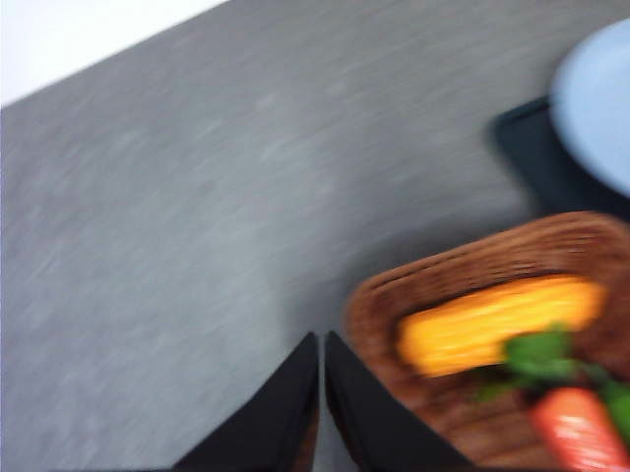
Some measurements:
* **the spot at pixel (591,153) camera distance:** 37.1 cm
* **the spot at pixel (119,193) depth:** 51.0 cm
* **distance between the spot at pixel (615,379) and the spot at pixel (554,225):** 10.9 cm
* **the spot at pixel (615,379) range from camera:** 29.7 cm
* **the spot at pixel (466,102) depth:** 44.4 cm
